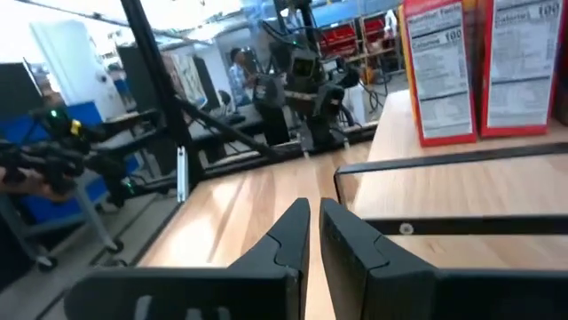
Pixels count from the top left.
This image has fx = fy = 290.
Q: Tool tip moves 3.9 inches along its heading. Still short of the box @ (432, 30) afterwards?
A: Yes
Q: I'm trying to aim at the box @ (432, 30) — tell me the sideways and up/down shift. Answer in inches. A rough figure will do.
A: 4 inches to the right; 3 inches up
